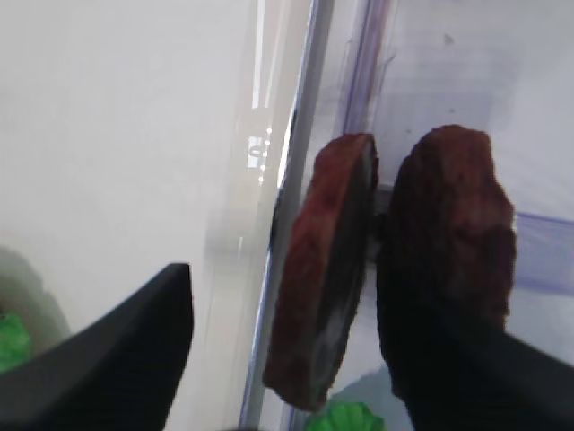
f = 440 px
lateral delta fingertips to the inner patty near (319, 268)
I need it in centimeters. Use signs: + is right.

+0.8

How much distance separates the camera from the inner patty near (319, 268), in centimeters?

11.3

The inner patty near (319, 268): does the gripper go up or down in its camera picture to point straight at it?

up

